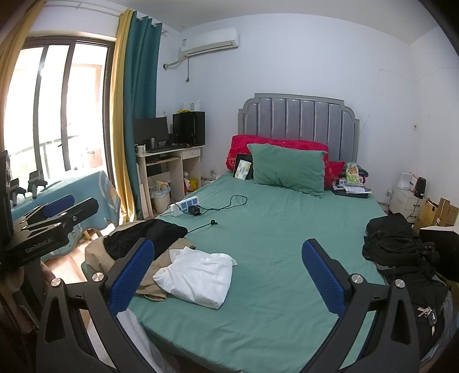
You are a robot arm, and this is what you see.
Looking at the picture, what's the actual width of the matching teal pillow, in cm?
Approximately 31.9 centimeters
Which object lies further away from the lens, the black garment near (163,233) or the tan garment near (97,258)?
The black garment
From the camera, how far is the white garment near (198,276), in cm?
Approximately 49.6 centimeters
Estimate the true distance between the matching teal pillow near (292,169) and the black garment near (163,233). Use cm.
Approximately 109.0 centimeters
How far from the camera would you say the matching teal pillow is, in cm?
Approximately 133.9 centimeters
